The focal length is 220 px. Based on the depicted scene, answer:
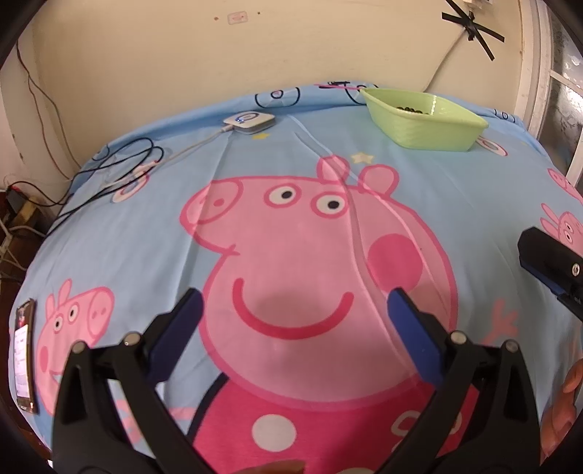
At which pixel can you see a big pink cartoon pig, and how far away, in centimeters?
(310, 248), 15.8 centimeters

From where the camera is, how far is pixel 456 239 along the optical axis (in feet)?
0.477

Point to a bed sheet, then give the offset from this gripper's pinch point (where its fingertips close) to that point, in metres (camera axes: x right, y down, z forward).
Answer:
(153, 226), offset (-0.140, -0.041, 0.064)

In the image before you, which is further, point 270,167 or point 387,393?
point 270,167

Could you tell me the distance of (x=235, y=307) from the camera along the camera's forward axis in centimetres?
13.2

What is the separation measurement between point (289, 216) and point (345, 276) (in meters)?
0.070

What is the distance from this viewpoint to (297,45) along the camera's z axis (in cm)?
29.9

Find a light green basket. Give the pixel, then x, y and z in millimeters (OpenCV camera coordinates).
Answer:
(423,124), at (151, -127, 210)

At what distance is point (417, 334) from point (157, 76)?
0.513m

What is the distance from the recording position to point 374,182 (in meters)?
0.202

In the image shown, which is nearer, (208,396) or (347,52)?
(208,396)

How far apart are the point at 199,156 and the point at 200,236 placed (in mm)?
161

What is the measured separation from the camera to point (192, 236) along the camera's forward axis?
7.01 inches

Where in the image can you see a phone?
(24, 354)

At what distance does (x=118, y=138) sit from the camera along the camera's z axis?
1.188ft

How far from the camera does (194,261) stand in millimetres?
161

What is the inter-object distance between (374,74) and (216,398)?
0.512 m

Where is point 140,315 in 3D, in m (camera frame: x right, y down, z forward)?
(-0.113, 0.061, 0.129)

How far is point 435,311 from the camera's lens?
112mm

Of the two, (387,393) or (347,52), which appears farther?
(347,52)

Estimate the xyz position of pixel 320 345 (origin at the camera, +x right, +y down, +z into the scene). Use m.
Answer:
(0.015, 0.062, 0.112)
